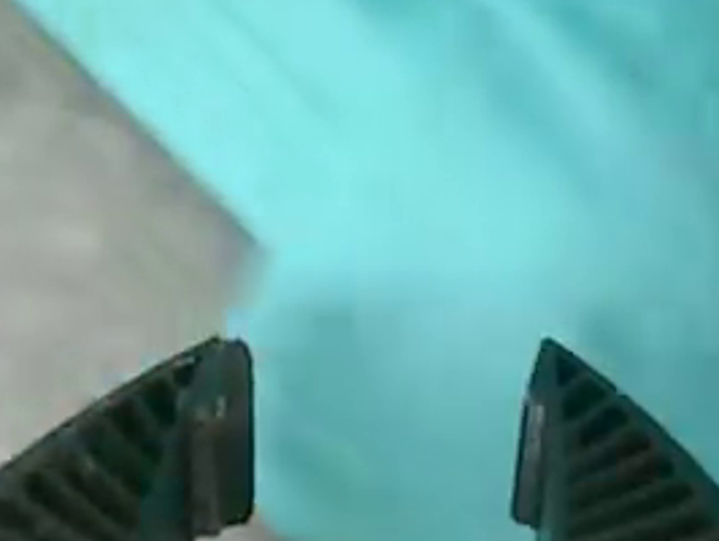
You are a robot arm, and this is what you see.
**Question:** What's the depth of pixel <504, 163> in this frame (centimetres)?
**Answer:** That's 15.3 cm.

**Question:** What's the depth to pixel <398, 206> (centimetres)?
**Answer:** Approximately 15.3 cm.

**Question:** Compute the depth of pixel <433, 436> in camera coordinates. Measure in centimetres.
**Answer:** Close to 15.7 cm.

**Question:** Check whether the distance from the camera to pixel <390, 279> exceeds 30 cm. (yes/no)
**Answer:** No.

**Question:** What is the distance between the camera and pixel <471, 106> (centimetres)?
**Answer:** The camera is 15.2 cm from pixel <471, 106>.

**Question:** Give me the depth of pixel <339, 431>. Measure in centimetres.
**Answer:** Looks like 15.6 cm.

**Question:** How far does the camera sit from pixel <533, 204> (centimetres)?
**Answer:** That's 15.4 cm.

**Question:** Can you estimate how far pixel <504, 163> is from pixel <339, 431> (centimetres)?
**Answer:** Looks like 4.0 cm.

